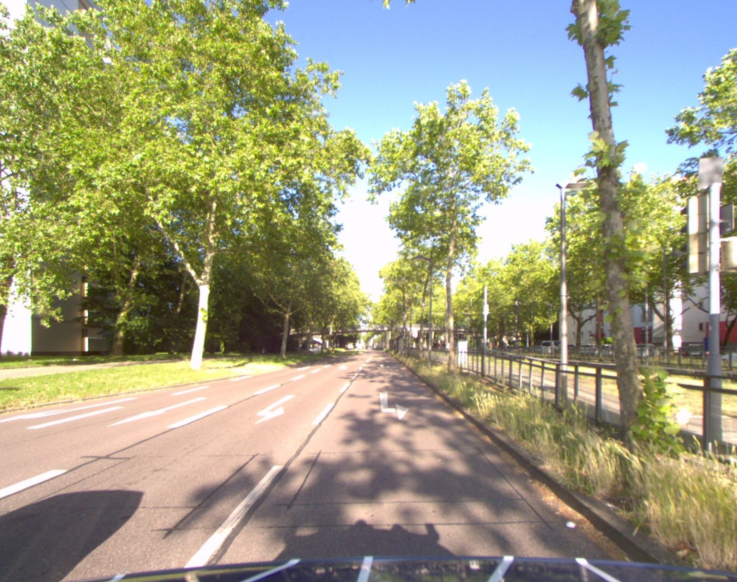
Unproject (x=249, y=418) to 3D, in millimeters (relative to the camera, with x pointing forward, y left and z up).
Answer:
(9690, 2914, -3100)

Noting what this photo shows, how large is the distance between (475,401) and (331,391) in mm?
7302

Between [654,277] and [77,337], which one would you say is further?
[77,337]

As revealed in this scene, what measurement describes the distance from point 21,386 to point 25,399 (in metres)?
2.55

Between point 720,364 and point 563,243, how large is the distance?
3.35 meters

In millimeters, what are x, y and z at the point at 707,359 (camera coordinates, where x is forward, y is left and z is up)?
(5513, -4554, -929)

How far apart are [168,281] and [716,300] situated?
1631 inches

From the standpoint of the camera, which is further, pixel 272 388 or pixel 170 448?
pixel 272 388

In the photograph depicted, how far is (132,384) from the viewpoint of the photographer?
16.1m

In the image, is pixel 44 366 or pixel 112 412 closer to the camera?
pixel 112 412

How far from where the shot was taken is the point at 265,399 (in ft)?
43.9

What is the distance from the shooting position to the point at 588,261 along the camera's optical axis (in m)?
32.5

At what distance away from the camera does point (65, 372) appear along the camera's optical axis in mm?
18042

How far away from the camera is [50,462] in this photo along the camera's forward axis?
244 inches

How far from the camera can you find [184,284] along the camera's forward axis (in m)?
40.4

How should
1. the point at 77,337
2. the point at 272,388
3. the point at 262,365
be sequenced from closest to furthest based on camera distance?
the point at 272,388
the point at 262,365
the point at 77,337

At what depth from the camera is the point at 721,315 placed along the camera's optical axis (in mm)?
5443

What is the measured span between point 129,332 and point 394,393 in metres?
29.5

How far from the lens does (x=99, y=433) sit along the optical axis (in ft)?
27.6

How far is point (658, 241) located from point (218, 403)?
1208 centimetres

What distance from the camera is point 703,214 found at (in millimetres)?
5886

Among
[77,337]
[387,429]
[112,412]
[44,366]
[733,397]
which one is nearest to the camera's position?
[733,397]

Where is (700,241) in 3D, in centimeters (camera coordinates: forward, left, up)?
(586, -455, 66)
